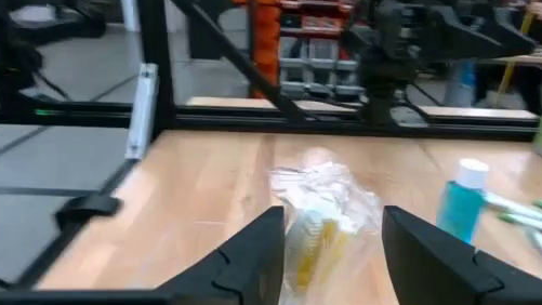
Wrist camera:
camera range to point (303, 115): 581 millimetres
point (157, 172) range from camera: 464 millimetres
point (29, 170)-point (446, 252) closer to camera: point (446, 252)
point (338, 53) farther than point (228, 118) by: 1497 millimetres
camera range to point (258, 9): 2280 millimetres
